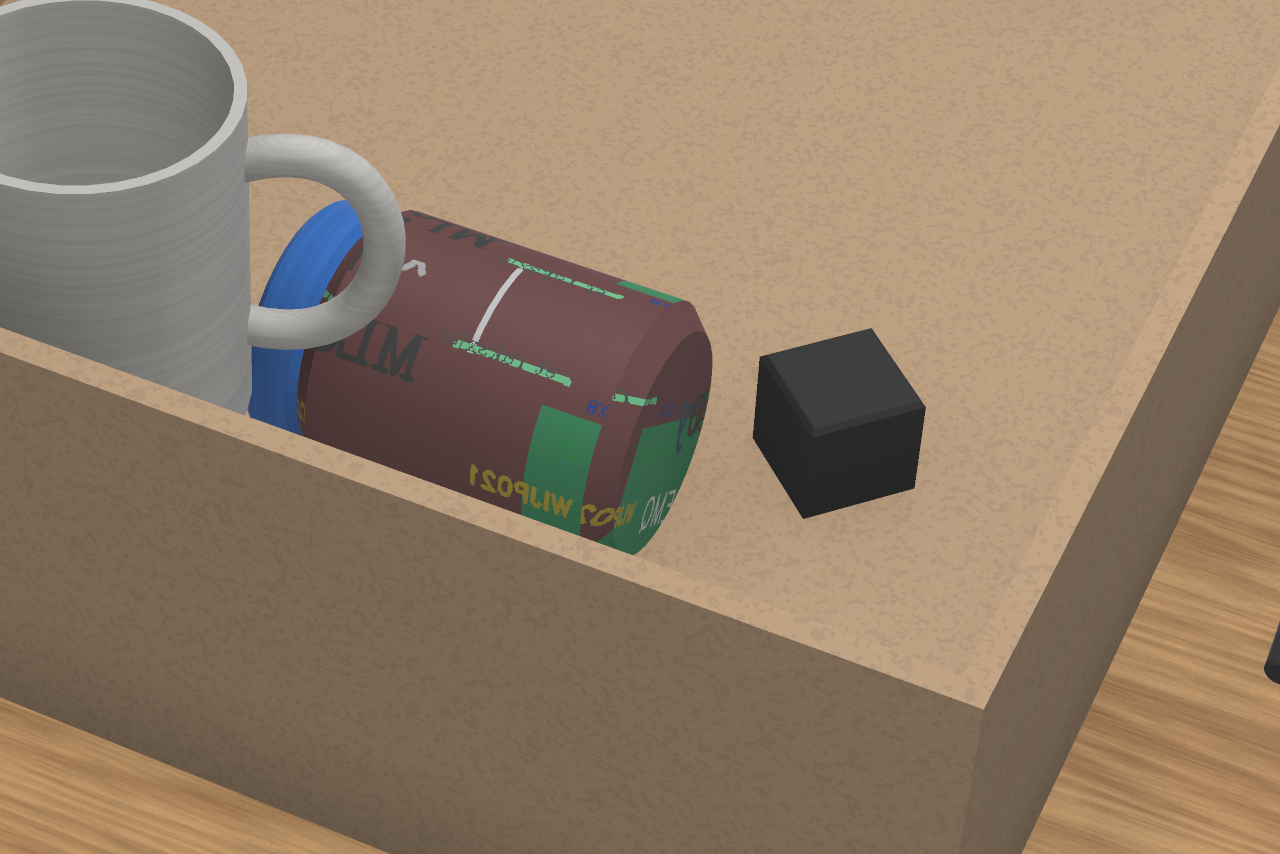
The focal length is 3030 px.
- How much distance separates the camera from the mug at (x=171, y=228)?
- 0.671m
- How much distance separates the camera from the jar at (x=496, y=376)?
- 0.726m
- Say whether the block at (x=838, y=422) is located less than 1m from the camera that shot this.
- yes
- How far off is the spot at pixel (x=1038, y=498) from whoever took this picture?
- 0.792m
